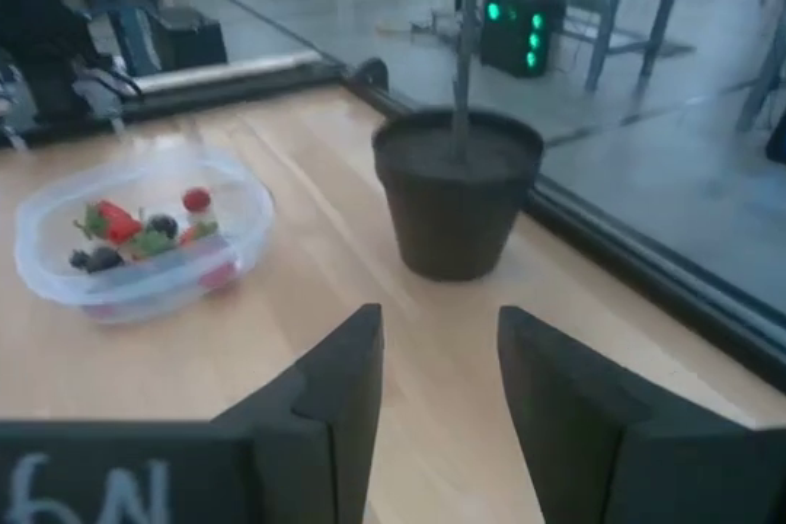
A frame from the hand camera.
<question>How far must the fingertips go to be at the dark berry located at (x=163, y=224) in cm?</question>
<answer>approximately 33.6cm</answer>
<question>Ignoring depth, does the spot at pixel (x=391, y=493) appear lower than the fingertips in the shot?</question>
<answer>yes</answer>
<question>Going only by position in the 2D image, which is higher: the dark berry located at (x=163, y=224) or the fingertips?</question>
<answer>the dark berry located at (x=163, y=224)</answer>
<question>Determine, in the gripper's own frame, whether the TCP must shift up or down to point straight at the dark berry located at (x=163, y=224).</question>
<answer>down</answer>
